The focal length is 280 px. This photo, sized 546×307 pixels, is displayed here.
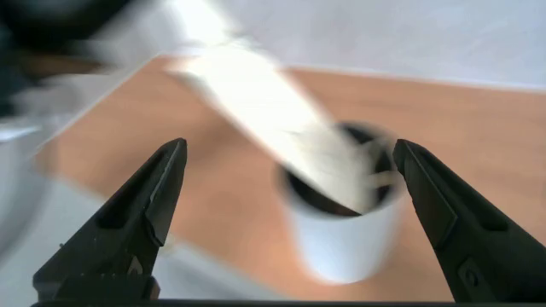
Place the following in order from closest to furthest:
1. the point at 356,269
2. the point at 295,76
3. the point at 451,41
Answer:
the point at 356,269
the point at 451,41
the point at 295,76

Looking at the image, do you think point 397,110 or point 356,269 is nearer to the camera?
point 356,269

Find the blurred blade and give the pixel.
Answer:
[256,102]

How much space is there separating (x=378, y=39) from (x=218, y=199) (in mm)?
486

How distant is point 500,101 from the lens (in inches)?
22.23

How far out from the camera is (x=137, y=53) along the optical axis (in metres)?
1.008

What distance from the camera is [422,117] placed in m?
0.592

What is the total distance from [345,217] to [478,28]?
18.47 inches

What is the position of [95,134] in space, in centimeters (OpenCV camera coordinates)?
(-56.4, -6.3, 89.4)

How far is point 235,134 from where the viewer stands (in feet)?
2.310

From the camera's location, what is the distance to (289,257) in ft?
1.472

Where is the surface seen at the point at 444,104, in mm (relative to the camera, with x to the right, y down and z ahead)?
(373, -107, 597)

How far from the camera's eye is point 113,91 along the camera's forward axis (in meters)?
0.973

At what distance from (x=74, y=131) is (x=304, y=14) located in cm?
80.2

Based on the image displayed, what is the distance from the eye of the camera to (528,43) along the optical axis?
487 millimetres

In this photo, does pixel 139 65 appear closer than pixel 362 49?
No

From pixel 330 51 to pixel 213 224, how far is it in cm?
48.7

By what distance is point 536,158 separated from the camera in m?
0.464
